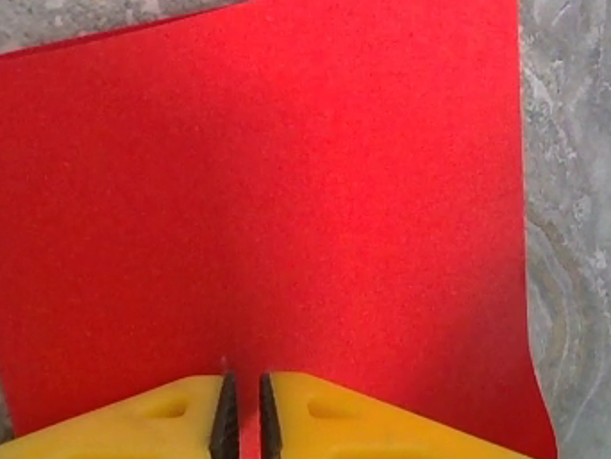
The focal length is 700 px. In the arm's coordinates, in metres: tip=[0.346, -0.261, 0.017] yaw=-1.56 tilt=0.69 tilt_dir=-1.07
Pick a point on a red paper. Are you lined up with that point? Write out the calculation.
Red paper: at (272, 183)
Where the gripper would land, going straight down: (236, 404)
Gap right in the picture ~ 0.004 m
Gap up in the picture ~ 0.031 m
Picture right, in the arm's axes = (cos(yaw), sin(yaw)) = (cos(-1.56), sin(-1.56)) = (0.011, -1.000)
Picture up, in the arm's axes = (-sin(yaw), cos(yaw)) = (1.000, 0.011)
Move = gap right * picture right + gap up * picture up = 0.004 * (0.011, -1.000) + 0.031 * (1.000, 0.011) = (0.031, -0.004) m
New position = tip + move = (0.346, -0.261) + (0.031, -0.004) = (0.377, -0.265) m
Length of the move = sqrt(0.031**2 + (-0.004)**2) = 0.031 m
Lined up (within 0.02 m)? 0.031 >= 0.02, so no
